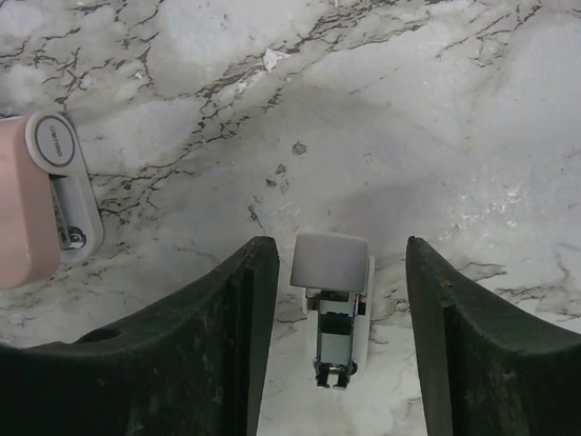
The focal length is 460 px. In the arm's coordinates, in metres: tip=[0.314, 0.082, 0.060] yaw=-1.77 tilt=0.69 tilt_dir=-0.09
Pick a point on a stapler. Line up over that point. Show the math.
Stapler: pixel (333, 264)
Spot straight below the gripper: (354, 212)
Error right in the picture ≈ -0.004 m
Error up in the picture ≈ -0.010 m
Picture right, in the arm's axes = (cos(yaw), sin(yaw)) = (cos(-1.77), sin(-1.77)) = (-0.198, -0.980)
Picture up, in the arm's axes = (-sin(yaw), cos(yaw)) = (0.980, -0.198)
Move = error right · picture right + error up · picture up = -0.004 · (-0.198, -0.980) + (-0.010) · (0.980, -0.198) = (-0.009, 0.006) m
Target = tip + move = (0.314, 0.082) + (-0.009, 0.006) = (0.305, 0.088) m
Distance to move = √((-0.009)² + 0.006²) = 0.011 m
Already lined up (within 0.02 m)? 0.011 < 0.02, so yes
